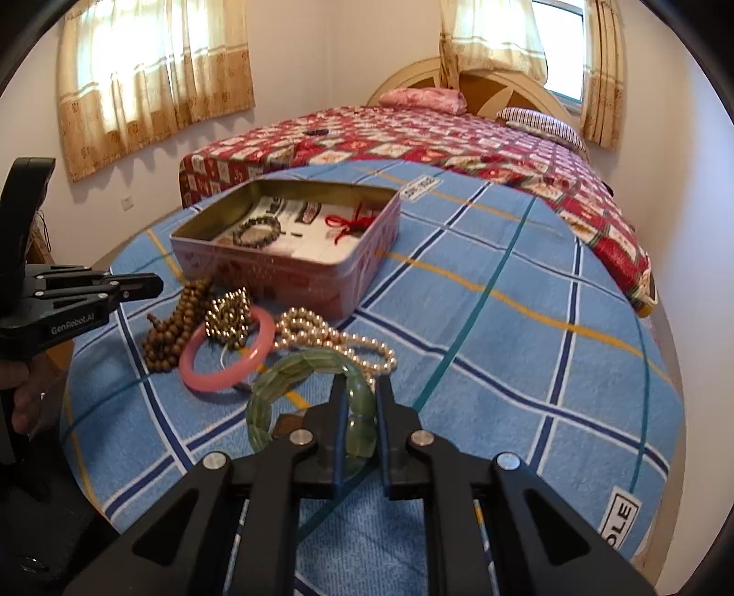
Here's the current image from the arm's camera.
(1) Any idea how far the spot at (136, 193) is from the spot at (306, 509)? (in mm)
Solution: 2138 mm.
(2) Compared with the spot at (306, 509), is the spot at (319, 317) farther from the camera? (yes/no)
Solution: Yes.
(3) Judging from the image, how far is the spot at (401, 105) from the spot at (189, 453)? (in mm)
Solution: 2159 mm.
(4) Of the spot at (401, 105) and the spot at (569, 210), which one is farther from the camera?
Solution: The spot at (401, 105).
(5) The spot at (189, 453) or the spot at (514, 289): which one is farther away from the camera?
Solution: The spot at (514, 289).
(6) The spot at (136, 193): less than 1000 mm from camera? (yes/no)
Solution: No.
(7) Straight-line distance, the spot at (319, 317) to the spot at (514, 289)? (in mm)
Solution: 163 mm.
